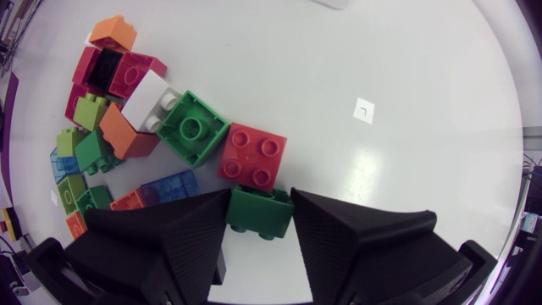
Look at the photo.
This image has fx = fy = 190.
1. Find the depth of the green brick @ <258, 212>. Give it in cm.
approx. 11.3 cm
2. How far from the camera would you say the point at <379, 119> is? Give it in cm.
approx. 12.2 cm
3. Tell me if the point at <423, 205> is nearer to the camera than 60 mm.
no
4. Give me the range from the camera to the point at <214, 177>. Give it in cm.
approx. 12.1 cm
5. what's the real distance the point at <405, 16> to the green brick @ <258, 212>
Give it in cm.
approx. 22.6 cm
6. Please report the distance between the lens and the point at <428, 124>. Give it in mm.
approx. 122 mm
